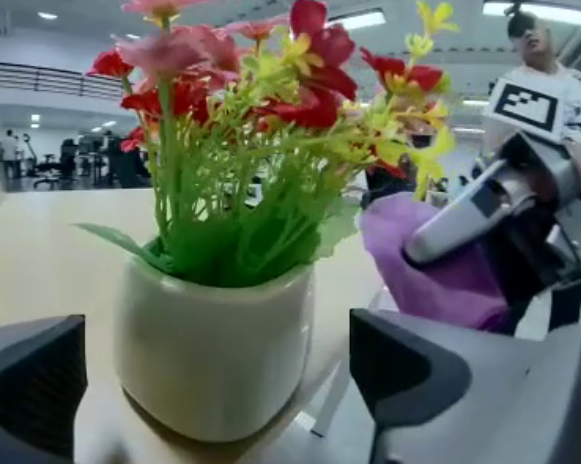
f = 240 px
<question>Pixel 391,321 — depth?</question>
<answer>10.3 centimetres.</answer>
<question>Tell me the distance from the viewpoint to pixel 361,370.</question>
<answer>10.7 centimetres.</answer>
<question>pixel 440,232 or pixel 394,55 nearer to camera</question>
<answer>Pixel 440,232.</answer>
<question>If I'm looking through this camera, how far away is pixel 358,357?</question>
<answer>11.1 centimetres.</answer>
